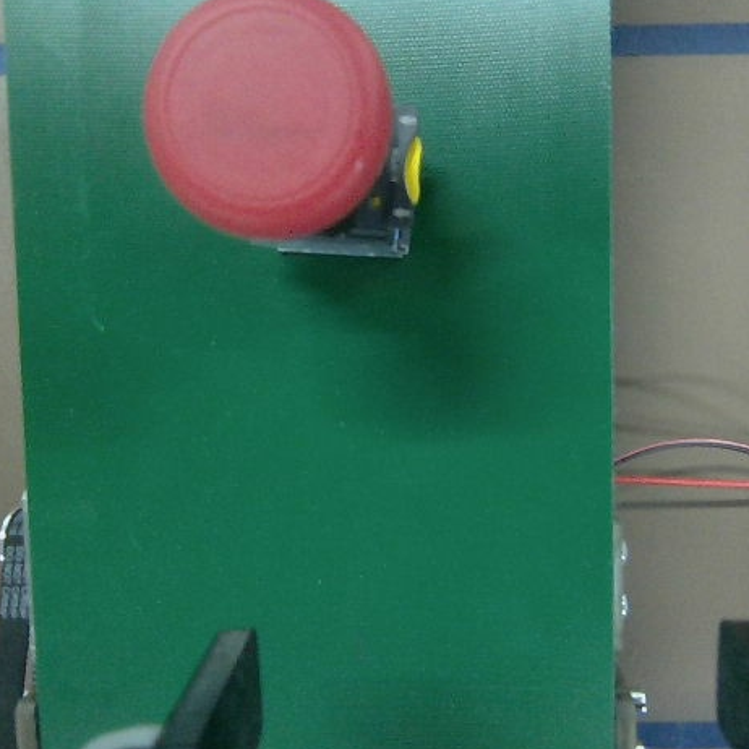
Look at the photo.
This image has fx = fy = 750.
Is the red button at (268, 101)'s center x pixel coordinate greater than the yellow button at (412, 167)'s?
no
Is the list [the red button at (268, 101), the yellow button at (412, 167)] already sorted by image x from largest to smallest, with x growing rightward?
no
